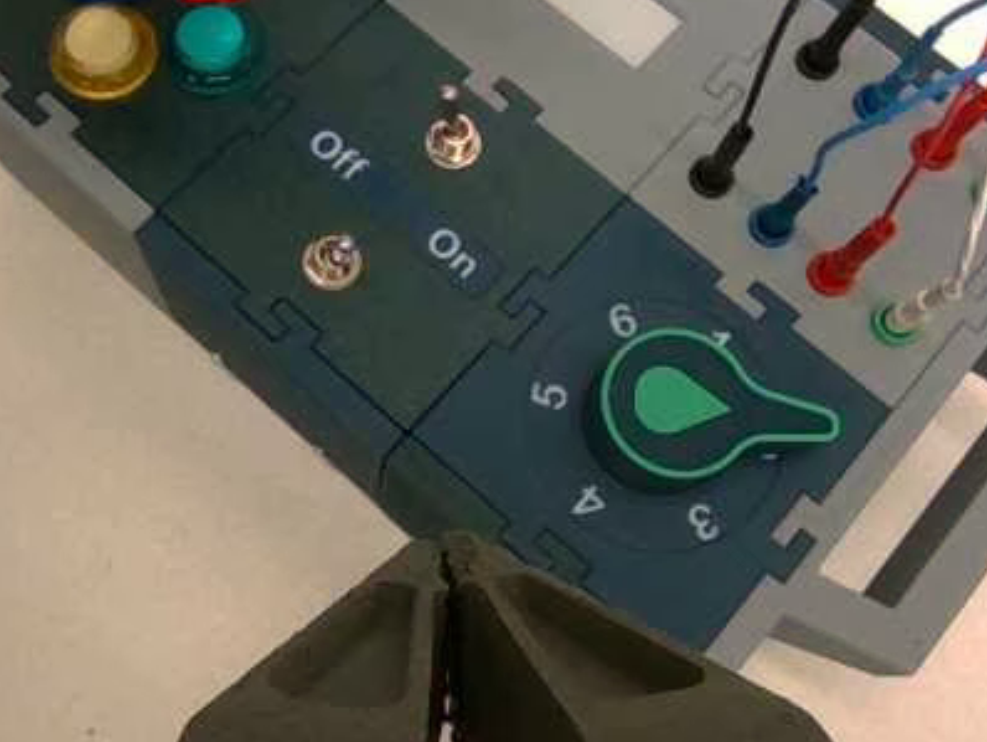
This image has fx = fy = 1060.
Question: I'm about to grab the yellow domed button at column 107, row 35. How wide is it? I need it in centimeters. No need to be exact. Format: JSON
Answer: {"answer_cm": 3}

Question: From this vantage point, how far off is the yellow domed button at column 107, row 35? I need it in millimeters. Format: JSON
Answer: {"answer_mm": 319}

